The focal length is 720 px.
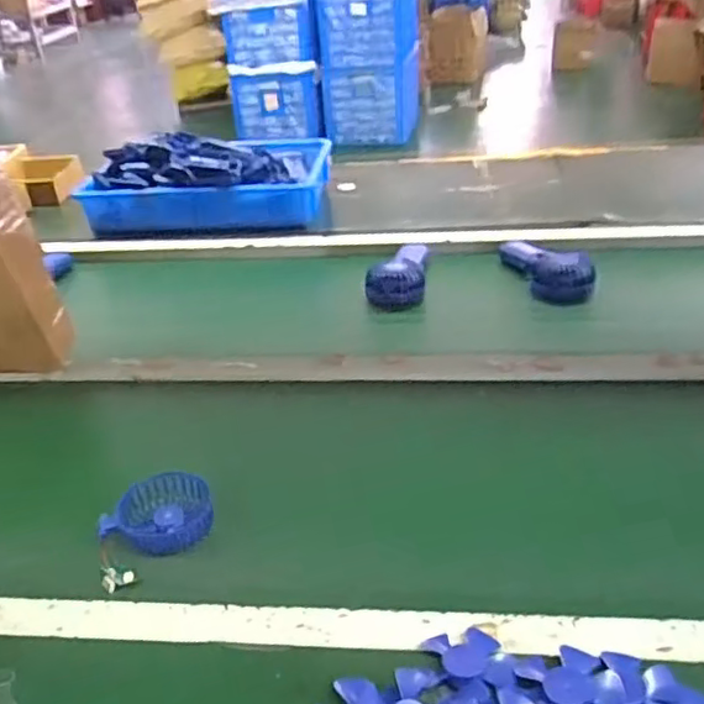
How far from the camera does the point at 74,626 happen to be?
22.52 inches

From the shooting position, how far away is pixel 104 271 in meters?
1.482

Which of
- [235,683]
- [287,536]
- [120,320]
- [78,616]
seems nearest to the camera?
[235,683]

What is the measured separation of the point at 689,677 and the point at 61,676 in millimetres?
468

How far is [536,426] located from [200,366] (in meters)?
0.423

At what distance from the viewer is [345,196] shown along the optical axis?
4.604ft

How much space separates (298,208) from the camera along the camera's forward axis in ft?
4.034

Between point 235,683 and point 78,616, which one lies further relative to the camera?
point 78,616

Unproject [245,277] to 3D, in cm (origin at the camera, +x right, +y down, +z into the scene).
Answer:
(-21.2, -14.2, 142.5)

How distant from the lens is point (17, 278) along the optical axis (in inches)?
31.35

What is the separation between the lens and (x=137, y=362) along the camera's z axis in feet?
2.976

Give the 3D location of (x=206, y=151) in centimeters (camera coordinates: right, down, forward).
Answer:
(-25.4, -34.3, 127.8)

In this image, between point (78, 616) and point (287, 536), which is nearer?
point (78, 616)

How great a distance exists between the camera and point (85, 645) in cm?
55.8

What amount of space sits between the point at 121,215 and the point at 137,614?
0.835m

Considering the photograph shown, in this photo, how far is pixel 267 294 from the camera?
1.411 m

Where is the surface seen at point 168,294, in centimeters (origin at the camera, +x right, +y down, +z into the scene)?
(-39.2, -11.7, 153.9)

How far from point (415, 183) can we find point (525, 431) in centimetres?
65.3

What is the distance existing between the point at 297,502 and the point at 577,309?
1.577 ft

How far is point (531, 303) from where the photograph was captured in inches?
41.15

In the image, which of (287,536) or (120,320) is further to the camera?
(120,320)

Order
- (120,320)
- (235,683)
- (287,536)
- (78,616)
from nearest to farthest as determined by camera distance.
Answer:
1. (235,683)
2. (78,616)
3. (287,536)
4. (120,320)

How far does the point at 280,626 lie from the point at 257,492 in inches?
12.68
